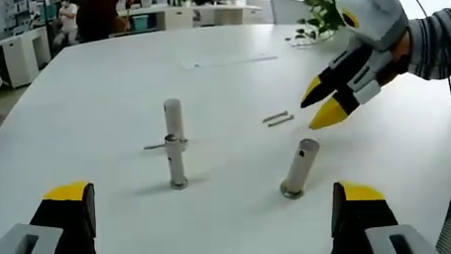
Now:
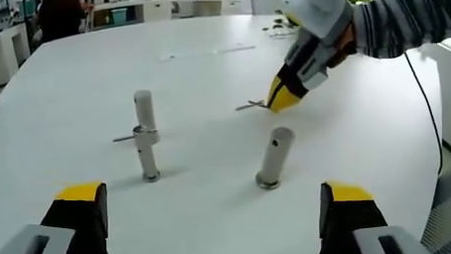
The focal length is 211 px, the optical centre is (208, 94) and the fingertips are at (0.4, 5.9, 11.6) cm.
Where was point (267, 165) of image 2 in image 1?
[292, 174]
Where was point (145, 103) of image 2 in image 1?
[174, 112]
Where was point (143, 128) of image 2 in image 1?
[175, 137]
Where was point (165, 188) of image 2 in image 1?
[191, 194]
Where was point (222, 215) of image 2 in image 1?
[247, 223]
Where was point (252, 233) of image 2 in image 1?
[275, 240]
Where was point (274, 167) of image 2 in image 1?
[299, 177]
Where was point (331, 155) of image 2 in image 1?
[355, 166]
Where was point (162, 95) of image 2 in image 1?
[189, 104]
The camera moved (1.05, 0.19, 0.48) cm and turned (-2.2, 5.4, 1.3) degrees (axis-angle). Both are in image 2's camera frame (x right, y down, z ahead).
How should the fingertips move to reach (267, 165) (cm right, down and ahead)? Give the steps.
In image 1: (292, 174)
Lens distortion: too large to triangulate
Estimated depth ≈ 18.1 cm
Right of the camera ≈ 5.4 cm
Down from the camera ≈ 6.5 cm
Offset = (right, down, depth) − fingertips = (5.4, 6.5, 18.1) − (0.4, 5.9, 11.6) = (5.0, 0.6, 6.5) cm
If I closed now, would that point be between the fingertips? no
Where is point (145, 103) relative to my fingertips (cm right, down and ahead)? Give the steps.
In image 1: (174, 112)
Lens distortion: small
With the camera's turn undone = (174, 112) rotated by (2.2, -5.4, -1.3) degrees = (154, 105)
Disparity in x = 154 − 145 = 9 px, too small to triangulate
Estimated depth ≈ 22.1 cm
Right of the camera ≈ -6.8 cm
Down from the camera ≈ 1.0 cm
Offset = (right, down, depth) − fingertips = (-6.8, 1.0, 22.1) − (0.4, 5.9, 11.6) = (-7.2, -4.9, 10.5) cm
If I closed now, would that point be between the fingertips? no
